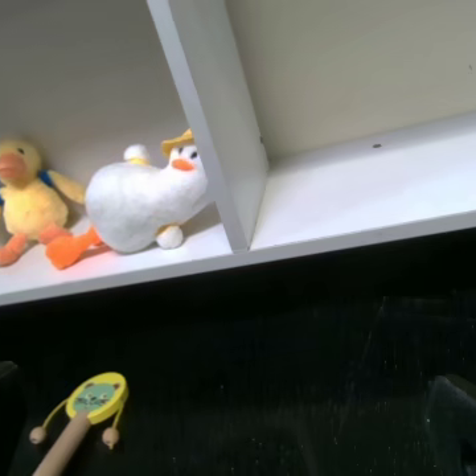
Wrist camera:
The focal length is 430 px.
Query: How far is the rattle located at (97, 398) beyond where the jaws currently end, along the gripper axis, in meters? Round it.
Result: 0.17 m
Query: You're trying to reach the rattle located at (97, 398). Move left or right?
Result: left
